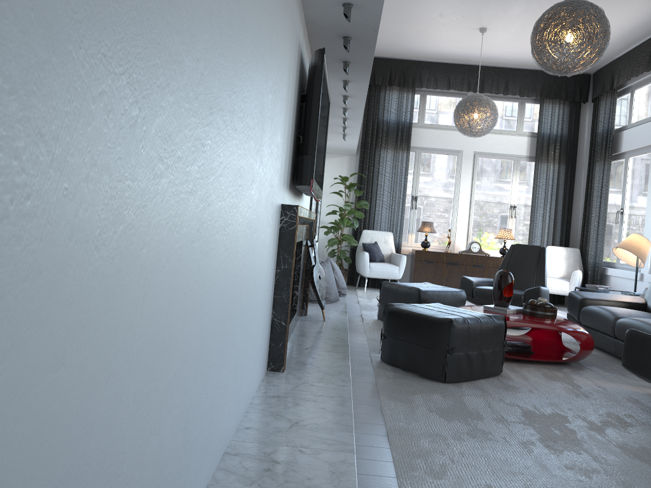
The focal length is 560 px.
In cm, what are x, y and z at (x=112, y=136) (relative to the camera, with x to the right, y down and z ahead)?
(-26, -10, 68)

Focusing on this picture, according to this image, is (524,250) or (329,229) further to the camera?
(329,229)

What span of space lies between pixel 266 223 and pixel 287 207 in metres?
0.47

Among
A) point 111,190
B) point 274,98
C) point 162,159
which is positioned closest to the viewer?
point 111,190

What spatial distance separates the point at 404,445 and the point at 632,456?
95 centimetres

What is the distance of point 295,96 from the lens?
280 cm

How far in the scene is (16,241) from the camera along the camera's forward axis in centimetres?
50

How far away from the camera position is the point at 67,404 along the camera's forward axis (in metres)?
0.62

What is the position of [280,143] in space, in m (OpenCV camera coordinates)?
(-0.19, -0.33, 2.34)

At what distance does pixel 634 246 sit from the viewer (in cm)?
544

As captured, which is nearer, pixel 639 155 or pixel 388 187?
pixel 639 155

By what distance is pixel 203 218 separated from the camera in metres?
1.16

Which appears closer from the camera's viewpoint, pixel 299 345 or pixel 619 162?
pixel 299 345

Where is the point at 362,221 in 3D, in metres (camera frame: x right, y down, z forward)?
(0.52, 0.00, 8.01)

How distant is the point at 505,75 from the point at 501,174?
1399 mm

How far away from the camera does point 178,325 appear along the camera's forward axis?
1.04 metres

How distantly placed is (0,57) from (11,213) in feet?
0.42

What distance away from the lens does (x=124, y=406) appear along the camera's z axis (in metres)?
0.80

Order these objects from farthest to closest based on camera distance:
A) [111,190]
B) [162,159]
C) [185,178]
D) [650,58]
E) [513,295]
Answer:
1. [650,58]
2. [513,295]
3. [185,178]
4. [162,159]
5. [111,190]

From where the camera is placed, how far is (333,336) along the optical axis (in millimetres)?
3505

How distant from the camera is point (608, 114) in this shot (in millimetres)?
7363

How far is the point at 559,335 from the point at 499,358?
4.54 feet

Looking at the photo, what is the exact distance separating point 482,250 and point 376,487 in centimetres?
622
